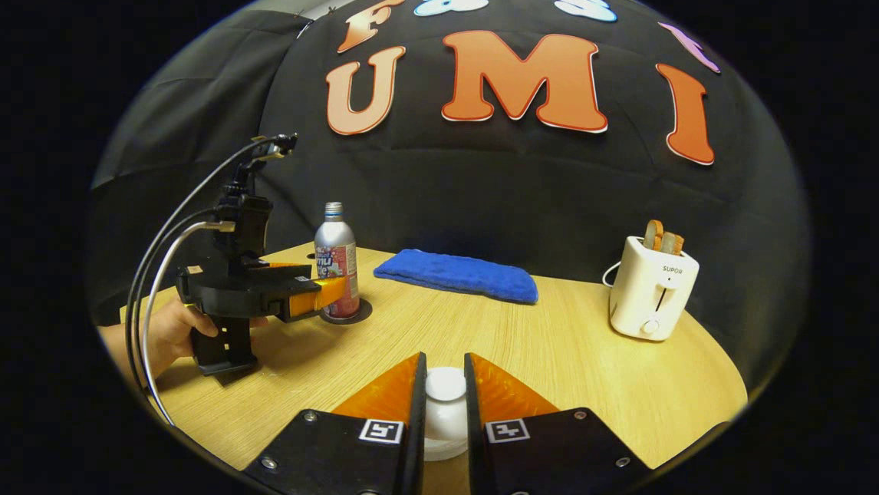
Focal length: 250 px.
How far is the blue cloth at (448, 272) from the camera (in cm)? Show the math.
True size: about 36.6 cm
Edges: (384, 261), (536, 287)
Size in the image = sqrt((536 - 384)^2 + (287 - 261)^2) = 154 px
Depth = focal length * true size / size in the image = 250 * 36.6 / 154 = 59.4 cm
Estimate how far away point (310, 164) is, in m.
0.745
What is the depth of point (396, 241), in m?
0.724
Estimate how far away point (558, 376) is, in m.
0.255
